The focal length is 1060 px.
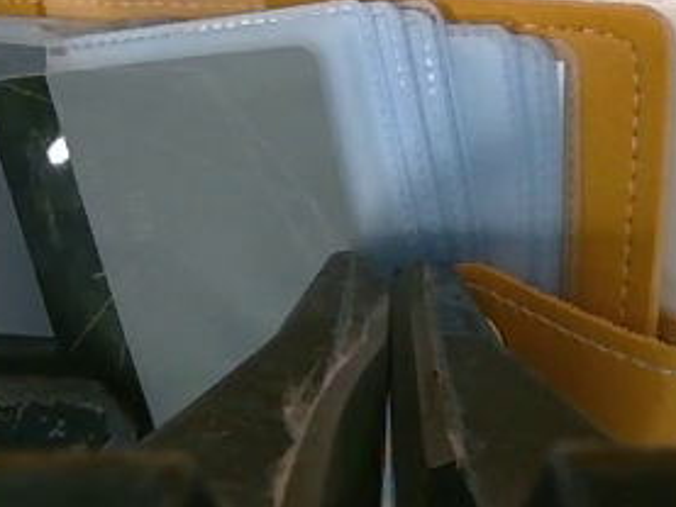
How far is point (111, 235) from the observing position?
172 mm

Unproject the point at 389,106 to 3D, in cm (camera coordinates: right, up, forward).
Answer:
(0.7, 2.1, 14.4)

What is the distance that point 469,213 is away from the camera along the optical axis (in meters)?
0.15

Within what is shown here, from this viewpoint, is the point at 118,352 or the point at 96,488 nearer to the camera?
the point at 96,488

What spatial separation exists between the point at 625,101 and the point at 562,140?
10mm

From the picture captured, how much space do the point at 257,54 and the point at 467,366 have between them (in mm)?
65

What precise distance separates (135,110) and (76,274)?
0.120ft

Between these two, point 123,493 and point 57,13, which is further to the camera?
point 57,13

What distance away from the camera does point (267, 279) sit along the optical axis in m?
0.16

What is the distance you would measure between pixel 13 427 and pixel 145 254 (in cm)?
3.4

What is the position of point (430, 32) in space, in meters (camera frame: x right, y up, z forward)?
(0.013, 0.030, 0.138)

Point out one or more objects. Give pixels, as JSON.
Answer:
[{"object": "clear sleeves", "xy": [481, 120]}]

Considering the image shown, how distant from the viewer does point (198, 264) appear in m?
0.17

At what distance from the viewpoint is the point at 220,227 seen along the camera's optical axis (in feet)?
0.53

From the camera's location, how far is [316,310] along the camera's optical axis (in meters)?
0.12

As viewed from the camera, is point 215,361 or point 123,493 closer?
point 123,493

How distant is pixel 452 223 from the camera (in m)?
0.15

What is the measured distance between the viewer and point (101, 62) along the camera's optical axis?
0.16 metres
